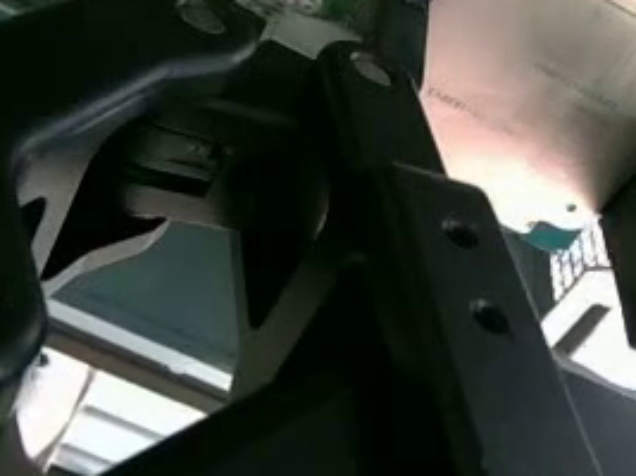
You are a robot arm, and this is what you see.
* **range to the spot at <463, 44>:** 5 inches.
* **depth to the cpu seen at <563, 60>:** 5 inches.
* **distance between the spot at <48, 203> and the cpu seen at <563, 60>:** 3 inches.
* **measured depth of the spot at <610, 398>:** 3 inches.
* **camera proximity the spot at <46, 474> vs the spot at <182, 96>:** The spot at <46, 474>.
* **distance from camera to the spot at <48, 203>:** 4 inches.
* **viewer distance to the spot at <84, 41>:** 4 inches.
